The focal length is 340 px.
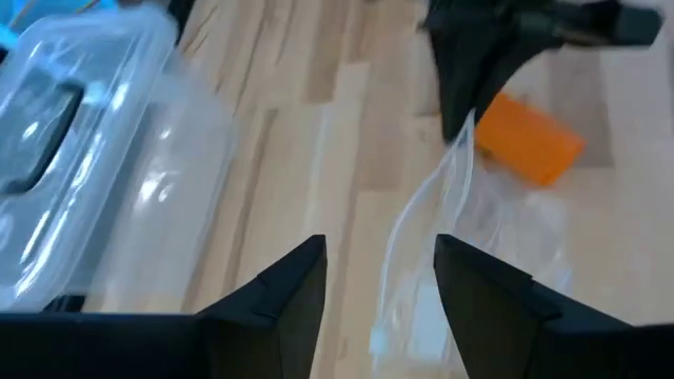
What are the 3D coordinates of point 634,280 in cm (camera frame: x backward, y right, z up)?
(-25.5, 22.3, -6.6)

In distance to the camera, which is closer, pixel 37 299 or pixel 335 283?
pixel 37 299

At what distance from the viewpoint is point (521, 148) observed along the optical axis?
0.913 feet

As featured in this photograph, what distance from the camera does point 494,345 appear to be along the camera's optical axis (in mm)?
69

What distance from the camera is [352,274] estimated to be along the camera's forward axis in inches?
12.52

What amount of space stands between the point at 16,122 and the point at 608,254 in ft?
1.636

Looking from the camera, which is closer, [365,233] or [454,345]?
[454,345]

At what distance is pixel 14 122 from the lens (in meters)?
0.287

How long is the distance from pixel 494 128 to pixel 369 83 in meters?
0.159

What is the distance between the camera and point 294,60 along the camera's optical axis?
17.40 inches

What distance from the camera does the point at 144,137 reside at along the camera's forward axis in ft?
1.533

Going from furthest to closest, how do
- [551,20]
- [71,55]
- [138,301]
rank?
[138,301] > [71,55] > [551,20]

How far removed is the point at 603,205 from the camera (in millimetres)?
280

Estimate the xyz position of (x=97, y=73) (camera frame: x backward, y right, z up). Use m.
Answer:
(-0.289, -0.208, 0.103)

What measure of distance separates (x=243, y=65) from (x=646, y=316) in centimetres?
49.5

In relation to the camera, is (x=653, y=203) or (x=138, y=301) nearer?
(x=653, y=203)

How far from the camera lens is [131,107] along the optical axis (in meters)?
0.265

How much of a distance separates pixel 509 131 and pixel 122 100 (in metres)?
0.313

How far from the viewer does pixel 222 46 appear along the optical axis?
0.495 metres

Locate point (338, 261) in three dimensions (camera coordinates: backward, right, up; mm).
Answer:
(-327, -1, -66)

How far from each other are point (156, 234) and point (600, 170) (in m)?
0.460

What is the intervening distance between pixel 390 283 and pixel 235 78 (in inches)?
13.40

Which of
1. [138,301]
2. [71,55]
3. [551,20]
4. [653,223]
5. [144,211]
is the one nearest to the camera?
[551,20]
